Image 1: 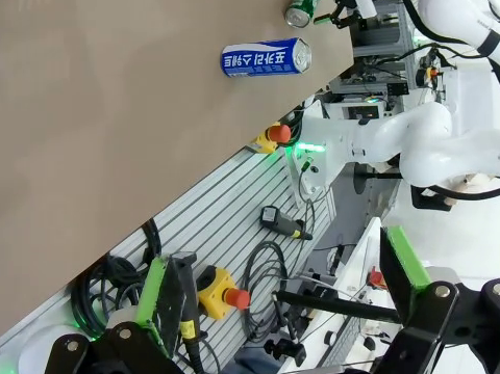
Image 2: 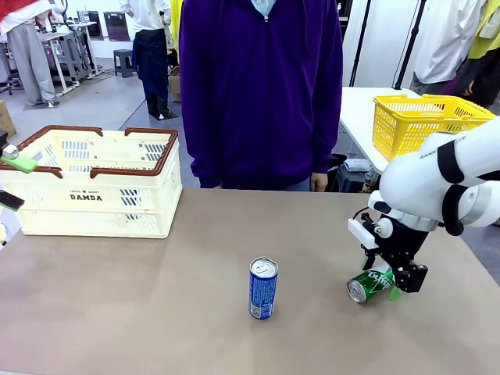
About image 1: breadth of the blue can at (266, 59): 4.9 centimeters
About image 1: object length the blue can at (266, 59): 14.1 centimeters
